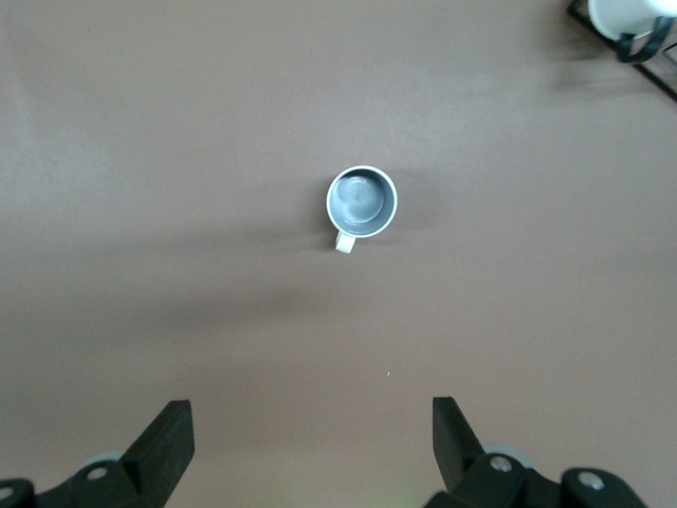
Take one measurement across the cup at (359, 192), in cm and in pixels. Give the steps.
Physical span ≈ 9.6 cm
Edge pixels: (354, 167), (369, 237)
Apparent span = √((369 − 354)² + (237 − 167)²) = 72 px
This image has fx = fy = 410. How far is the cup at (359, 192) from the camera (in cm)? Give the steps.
Distance = focal length × physical span ÷ apparent span = 410 × 9.6 ÷ 72 = 54.7 cm
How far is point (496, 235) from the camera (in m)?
0.575
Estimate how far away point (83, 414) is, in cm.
63.3
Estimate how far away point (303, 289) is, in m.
0.591
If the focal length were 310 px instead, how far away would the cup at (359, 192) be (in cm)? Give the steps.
Distance = focal length × physical span ÷ apparent span = 310 × 9.6 ÷ 72 = 41.3 cm
